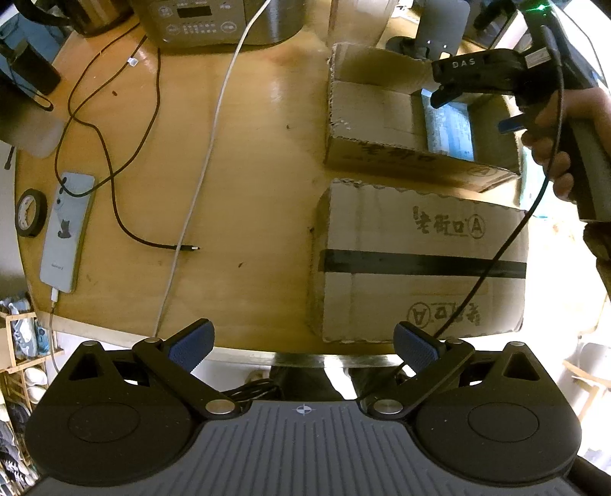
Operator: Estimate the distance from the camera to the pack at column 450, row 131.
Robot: Maybe 29.5 centimetres.
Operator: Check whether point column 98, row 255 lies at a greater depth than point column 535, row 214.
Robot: No.
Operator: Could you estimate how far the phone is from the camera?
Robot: 27.4 centimetres from the camera.
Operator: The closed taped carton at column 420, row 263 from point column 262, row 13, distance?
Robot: My estimate is 30.6 centimetres.
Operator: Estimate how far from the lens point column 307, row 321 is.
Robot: 30.0 centimetres or so.
